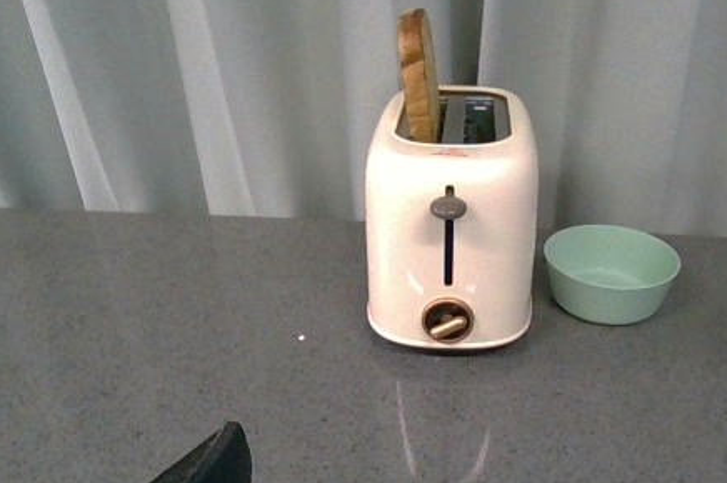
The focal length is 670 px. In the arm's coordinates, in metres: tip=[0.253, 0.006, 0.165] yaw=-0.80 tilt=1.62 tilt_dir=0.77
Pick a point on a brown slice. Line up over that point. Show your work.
Brown slice: pixel (414, 34)
Where the gripper would land: below the picture
Gap right in the picture ≈ -0.036 m
Gap up in the picture ≈ 0.441 m
Picture right, in the arm's axes = (cos(yaw), sin(yaw)) = (cos(-0.80), sin(-0.80)) = (0.697, -0.717)
Picture up, in the arm's axes = (-sin(yaw), cos(yaw)) = (0.717, 0.697)
Move = gap right · picture right + gap up · picture up = -0.036 · (0.697, -0.717) + 0.441 · (0.717, 0.697) = (0.291, 0.333) m
Goal = tip + move = (0.253, 0.006) + (0.291, 0.333) = (0.544, 0.339) m
Distance to move = √(0.291² + 0.333²) = 0.442 m
Lined up already (within 0.02 m)? 0.442 ≥ 0.02, so no
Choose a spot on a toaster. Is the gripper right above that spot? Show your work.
Toaster: pixel (447, 202)
Where the gripper would land: below the picture
Gap right in the picture ≈ -0.009 m
Gap up in the picture ≈ 0.343 m
Picture right, in the arm's axes = (cos(yaw), sin(yaw)) = (cos(-0.80), sin(-0.80)) = (0.697, -0.717)
Picture up, in the arm's axes = (-sin(yaw), cos(yaw)) = (0.717, 0.697)
Move = gap right · picture right + gap up · picture up = -0.009 · (0.697, -0.717) + 0.343 · (0.717, 0.697) = (0.240, 0.246) m
Goal = tip + move = (0.253, 0.006) + (0.240, 0.246) = (0.493, 0.252) m
Distance to move = √(0.240² + 0.246²) = 0.344 m
Lined up (within 0.02 m)? 0.344 ≥ 0.02, so no
